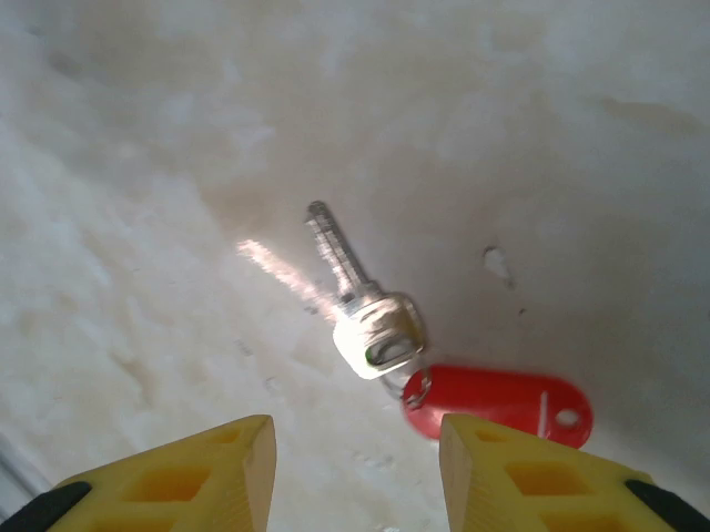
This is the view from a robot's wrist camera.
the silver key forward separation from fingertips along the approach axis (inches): 1.7
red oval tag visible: yes
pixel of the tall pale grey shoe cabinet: not in frame
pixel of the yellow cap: not in view
